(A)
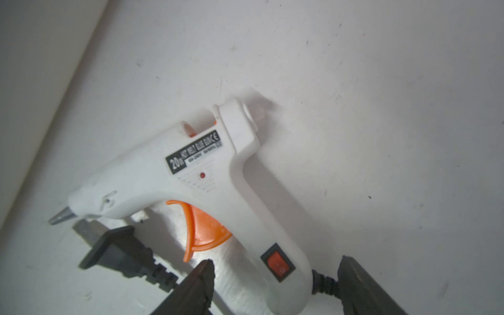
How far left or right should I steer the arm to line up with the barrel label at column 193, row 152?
About 3.7 cm to the left, I think.
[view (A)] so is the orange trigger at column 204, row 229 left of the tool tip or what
yes
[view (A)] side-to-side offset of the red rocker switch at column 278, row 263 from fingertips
About 0.6 cm to the right, I think.
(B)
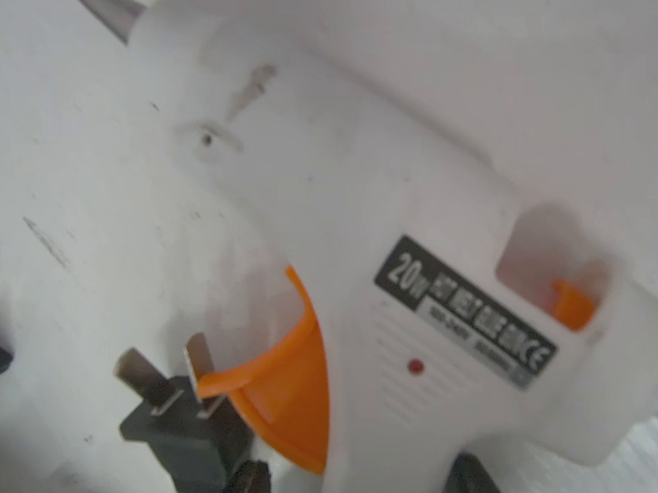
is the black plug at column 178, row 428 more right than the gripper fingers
no
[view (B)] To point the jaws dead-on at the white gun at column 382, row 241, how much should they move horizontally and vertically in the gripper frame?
0.7 cm to the right and 5.5 cm up to line up with the white gun at column 382, row 241.
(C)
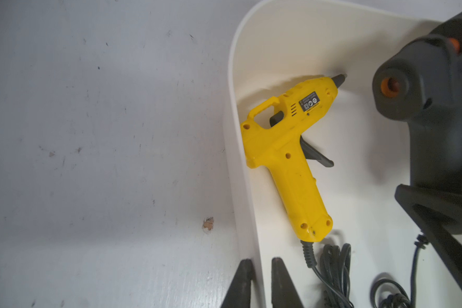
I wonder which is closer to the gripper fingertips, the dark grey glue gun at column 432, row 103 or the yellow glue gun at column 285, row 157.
That would be the yellow glue gun.
